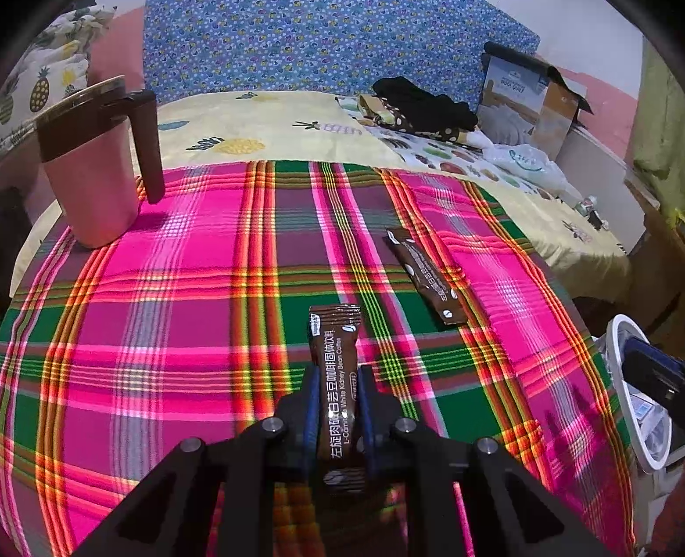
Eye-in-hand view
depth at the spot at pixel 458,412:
0.127m.
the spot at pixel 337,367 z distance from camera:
0.113m.
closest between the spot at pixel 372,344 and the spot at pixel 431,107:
The spot at pixel 372,344.
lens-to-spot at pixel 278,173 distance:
0.262m.
